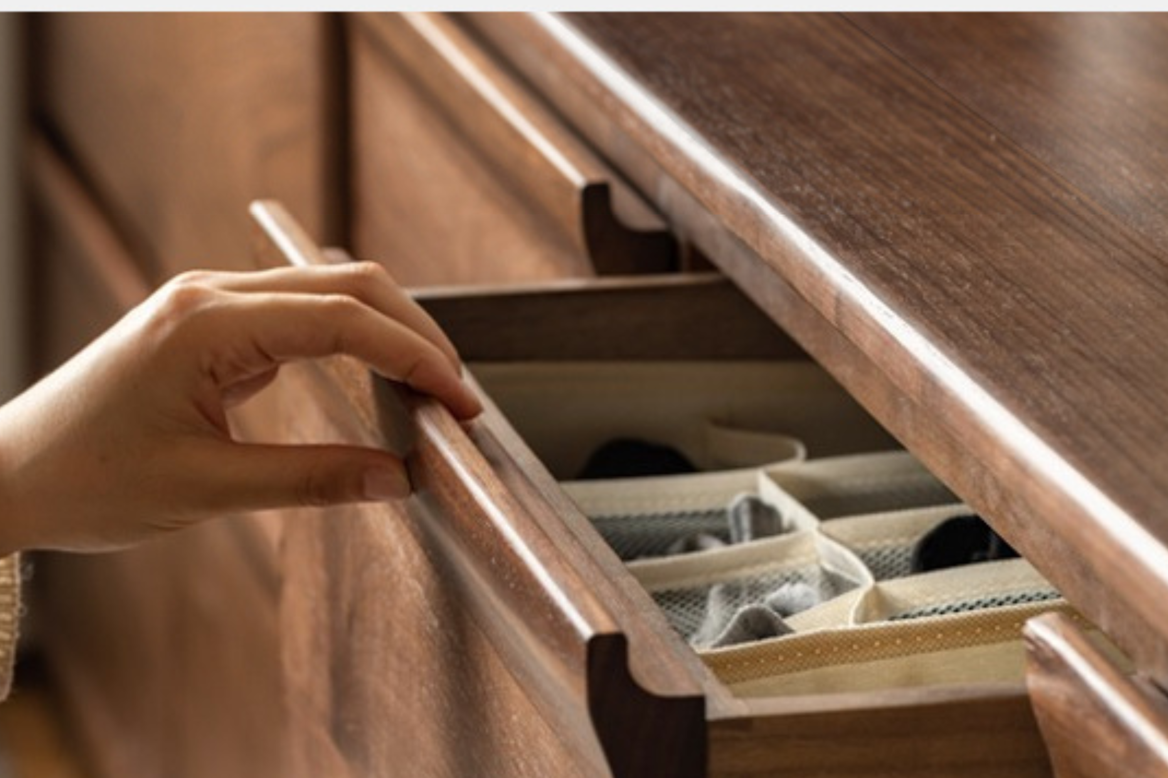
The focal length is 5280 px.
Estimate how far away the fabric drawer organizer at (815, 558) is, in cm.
157.2
